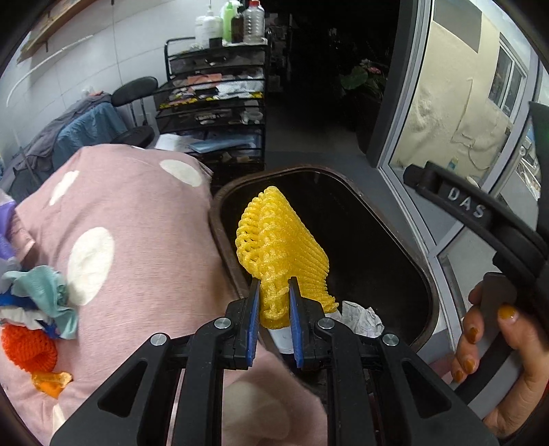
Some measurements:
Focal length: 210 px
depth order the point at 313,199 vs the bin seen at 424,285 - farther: the point at 313,199
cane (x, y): not in the image
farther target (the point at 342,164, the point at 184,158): the point at 342,164
